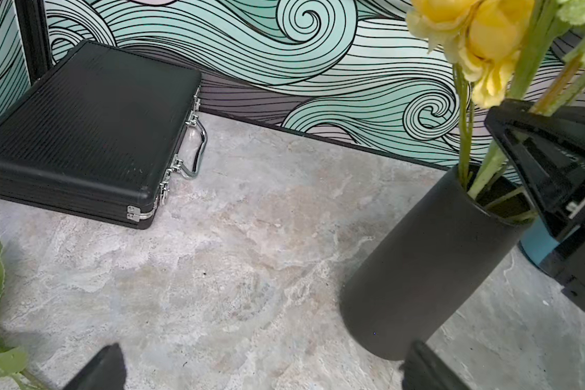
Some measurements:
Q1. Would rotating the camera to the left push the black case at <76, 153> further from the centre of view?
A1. No.

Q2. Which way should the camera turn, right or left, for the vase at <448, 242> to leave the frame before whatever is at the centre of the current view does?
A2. Left.

